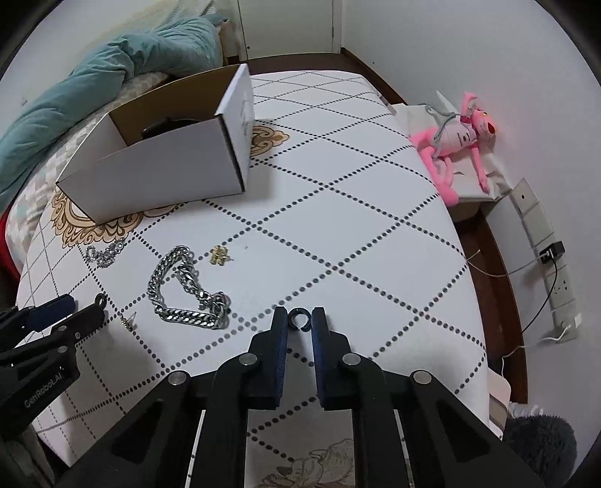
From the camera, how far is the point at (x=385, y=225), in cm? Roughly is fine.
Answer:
About 16 centimeters.
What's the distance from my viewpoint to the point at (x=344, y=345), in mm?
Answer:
About 82 millimeters.
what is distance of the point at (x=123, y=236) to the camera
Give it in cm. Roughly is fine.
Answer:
About 16 centimeters.
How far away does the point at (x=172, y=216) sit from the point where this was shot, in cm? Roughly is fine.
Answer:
About 17 centimeters.
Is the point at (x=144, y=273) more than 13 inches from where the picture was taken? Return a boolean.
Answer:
False
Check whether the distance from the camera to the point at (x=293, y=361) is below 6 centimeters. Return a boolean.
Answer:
False
